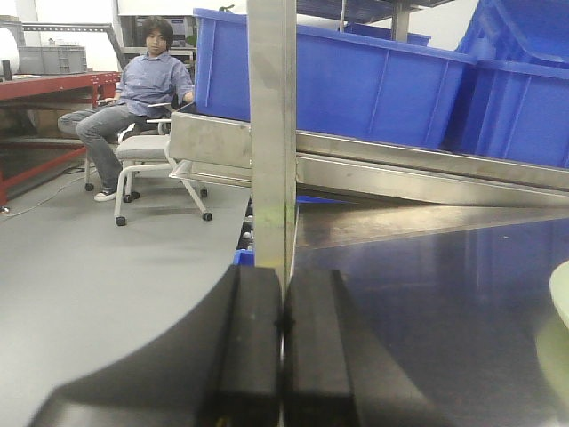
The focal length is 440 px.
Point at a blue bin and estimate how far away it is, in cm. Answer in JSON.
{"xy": [518, 113], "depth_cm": 67.6}
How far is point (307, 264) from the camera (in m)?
0.453
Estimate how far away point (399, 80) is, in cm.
73.3
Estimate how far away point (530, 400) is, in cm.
27.6
